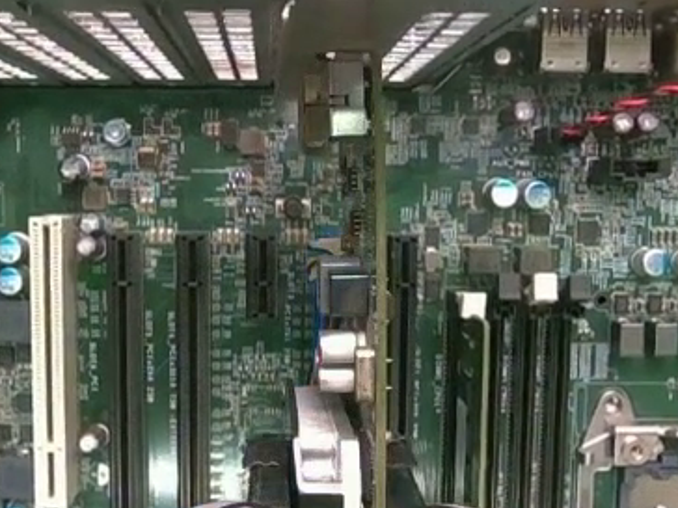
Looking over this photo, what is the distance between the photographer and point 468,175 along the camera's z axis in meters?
0.223

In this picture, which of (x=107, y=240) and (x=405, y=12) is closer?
(x=405, y=12)

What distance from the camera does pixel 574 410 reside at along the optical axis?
23.2cm

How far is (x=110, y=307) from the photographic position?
215mm

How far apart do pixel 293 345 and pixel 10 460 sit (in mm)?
92

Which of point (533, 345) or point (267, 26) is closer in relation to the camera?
point (267, 26)

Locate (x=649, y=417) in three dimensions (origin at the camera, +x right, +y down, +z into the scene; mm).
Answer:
(96, 51, 235)

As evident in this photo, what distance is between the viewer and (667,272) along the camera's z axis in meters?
0.230

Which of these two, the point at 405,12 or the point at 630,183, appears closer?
the point at 405,12

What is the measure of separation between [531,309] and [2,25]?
159mm

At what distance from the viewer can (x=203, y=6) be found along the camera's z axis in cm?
11.8

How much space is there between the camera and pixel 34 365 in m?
0.204

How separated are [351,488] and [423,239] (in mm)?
110

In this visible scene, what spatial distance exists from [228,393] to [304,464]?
0.098m

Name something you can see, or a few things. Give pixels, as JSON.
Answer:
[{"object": "gpu", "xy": [371, 343]}]

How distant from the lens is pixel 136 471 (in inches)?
8.70

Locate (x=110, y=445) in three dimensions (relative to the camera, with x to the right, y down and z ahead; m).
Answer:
(-0.069, 0.058, 0.219)

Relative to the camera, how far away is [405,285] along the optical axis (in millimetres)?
217
